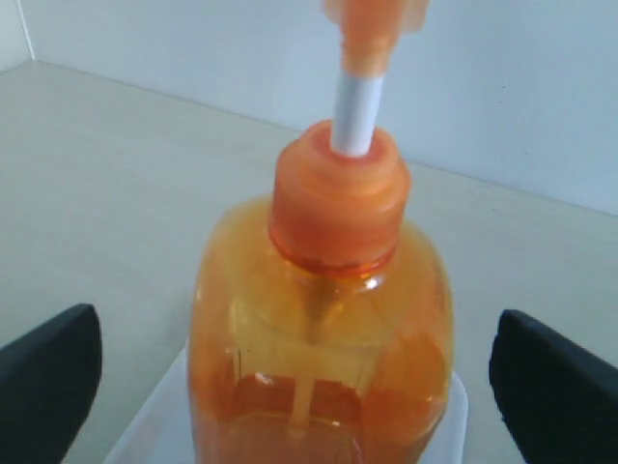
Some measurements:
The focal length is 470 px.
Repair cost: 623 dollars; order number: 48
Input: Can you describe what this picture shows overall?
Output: A see-through orange pump bottle stands in the middle of the view, with something white beneath or behind it. The surface around it is plain and pale, with a light wall behind. Dark gripper tips reach in from the left and right edges.
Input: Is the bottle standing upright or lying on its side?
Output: The bottle is standing upright.
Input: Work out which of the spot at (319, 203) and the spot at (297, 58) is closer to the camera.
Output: the spot at (319, 203)
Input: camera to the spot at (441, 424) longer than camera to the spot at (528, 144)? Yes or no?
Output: no
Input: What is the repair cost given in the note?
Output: 623 dollars
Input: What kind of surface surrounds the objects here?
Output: A plain, pale beige-grey surface
